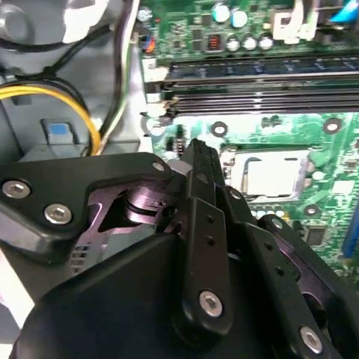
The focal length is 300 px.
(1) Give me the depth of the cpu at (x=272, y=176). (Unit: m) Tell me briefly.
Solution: The cpu at (x=272, y=176) is at a depth of 0.219 metres.
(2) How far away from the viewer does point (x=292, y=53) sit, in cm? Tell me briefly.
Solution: From the viewpoint of this photo, point (x=292, y=53) is 17.4 centimetres away.
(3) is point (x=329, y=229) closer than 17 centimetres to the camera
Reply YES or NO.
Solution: NO.
